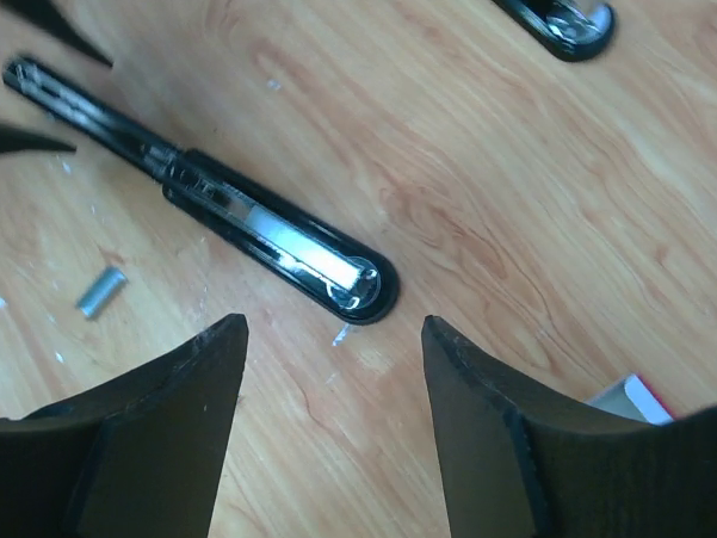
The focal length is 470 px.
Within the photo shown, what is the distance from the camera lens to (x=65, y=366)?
0.287 m

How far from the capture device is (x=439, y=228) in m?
0.257

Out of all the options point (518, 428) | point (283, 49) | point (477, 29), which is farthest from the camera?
point (283, 49)

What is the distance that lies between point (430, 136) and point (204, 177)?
5.11 inches

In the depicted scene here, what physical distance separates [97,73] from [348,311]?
9.59 inches

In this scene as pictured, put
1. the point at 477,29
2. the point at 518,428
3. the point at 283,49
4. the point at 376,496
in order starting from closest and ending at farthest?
the point at 518,428 → the point at 376,496 → the point at 477,29 → the point at 283,49

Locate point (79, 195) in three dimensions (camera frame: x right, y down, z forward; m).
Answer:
(-0.185, -0.049, 0.302)

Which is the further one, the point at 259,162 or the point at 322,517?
the point at 259,162

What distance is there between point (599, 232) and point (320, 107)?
6.78 inches

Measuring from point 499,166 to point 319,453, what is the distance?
0.609 ft

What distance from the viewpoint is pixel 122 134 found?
274 mm

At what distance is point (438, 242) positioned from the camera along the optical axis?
256 mm

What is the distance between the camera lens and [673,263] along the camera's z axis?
23.4cm

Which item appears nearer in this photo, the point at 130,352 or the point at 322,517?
the point at 322,517

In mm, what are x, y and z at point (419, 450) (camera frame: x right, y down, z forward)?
(32, 95, 243)

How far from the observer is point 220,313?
273 mm

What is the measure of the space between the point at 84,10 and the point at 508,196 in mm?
320

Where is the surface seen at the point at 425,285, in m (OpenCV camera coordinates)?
(0.036, 0.009, 0.254)

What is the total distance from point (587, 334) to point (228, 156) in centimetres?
22.8

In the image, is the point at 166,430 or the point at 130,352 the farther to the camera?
the point at 130,352

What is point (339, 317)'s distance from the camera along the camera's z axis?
10.05 inches

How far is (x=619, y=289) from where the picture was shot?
23.6cm

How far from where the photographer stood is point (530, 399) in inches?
3.26
